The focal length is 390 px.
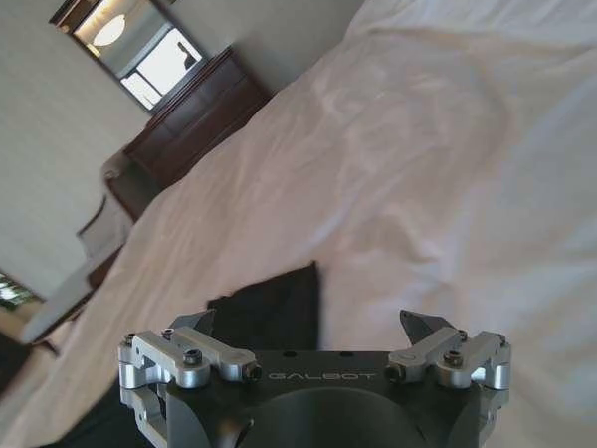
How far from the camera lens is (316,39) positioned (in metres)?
3.224

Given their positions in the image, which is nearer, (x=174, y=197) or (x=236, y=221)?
(x=236, y=221)

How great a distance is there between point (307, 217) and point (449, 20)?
431mm

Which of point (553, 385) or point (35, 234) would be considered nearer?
point (553, 385)

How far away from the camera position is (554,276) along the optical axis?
254 mm

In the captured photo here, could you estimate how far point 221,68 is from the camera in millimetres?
2814

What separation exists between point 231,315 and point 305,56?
317.5 cm

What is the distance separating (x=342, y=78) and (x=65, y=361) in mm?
879

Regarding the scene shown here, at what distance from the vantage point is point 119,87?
3.202 m

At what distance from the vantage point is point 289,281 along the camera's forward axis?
47.5cm

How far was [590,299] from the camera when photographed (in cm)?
23.1

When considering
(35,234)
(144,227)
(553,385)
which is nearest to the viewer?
(553,385)

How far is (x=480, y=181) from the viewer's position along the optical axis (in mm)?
354

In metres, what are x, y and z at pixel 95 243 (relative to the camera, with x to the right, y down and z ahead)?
(-1.972, 0.189, 3.715)

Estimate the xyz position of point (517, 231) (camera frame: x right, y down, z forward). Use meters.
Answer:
(0.164, 0.006, 0.293)

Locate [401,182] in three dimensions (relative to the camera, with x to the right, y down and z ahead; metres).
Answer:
(0.124, -0.050, 0.474)

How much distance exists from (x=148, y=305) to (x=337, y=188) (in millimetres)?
436

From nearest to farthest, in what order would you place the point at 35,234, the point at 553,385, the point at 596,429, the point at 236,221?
the point at 596,429
the point at 553,385
the point at 236,221
the point at 35,234

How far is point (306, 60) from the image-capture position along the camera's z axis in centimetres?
328.3

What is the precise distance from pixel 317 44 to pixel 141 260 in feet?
8.963

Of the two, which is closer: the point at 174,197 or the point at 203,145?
the point at 174,197

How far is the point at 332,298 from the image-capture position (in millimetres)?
406

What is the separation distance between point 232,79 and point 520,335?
2.913 meters
